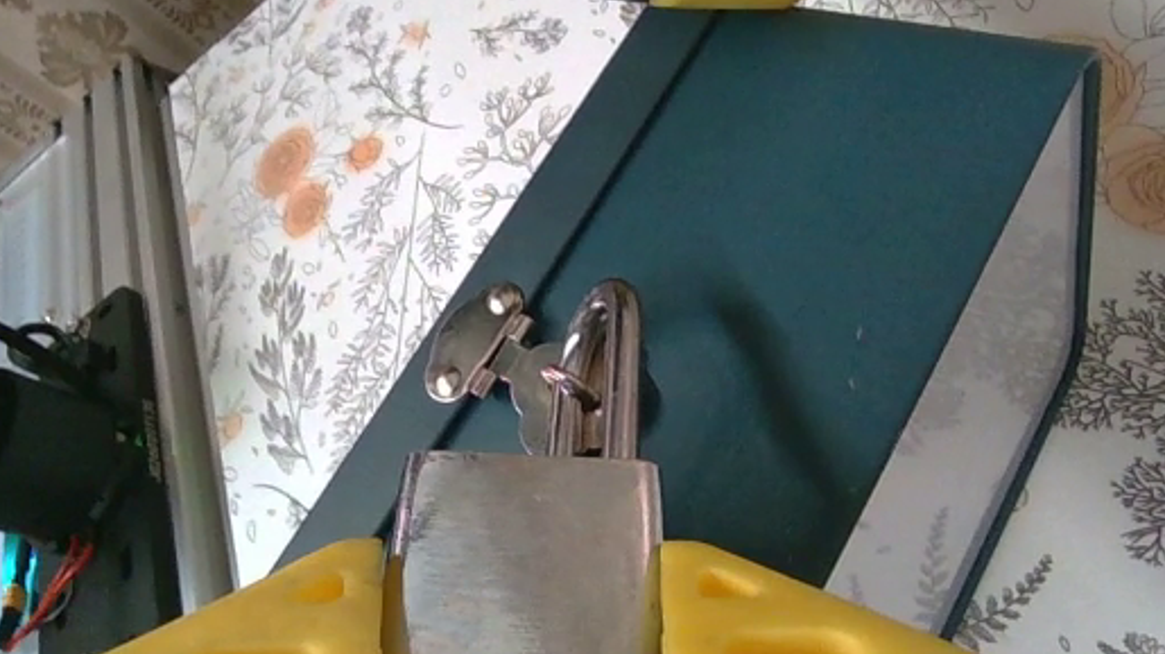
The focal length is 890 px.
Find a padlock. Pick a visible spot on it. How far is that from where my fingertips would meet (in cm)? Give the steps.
Where the fingertips would meet: pixel (517, 589), depth ≈ 9.3 cm
Padlock: pixel (523, 557), depth ≈ 8.6 cm
Ahead = object depth - fingertip depth = 8.6 - 9.3 = -0.7 cm
Right of the fingertips ≈ 0.0 cm
Down from the fingertips ≈ -0.6 cm
Straight-line distance = sqrt(ahead^2 + right^2 + down^2) = sqrt((-0.7)^2 + 0.0^2 + (-0.6)^2) = 0.9 cm
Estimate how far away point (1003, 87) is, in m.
0.14
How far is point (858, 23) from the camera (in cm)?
15.0
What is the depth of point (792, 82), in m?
0.15
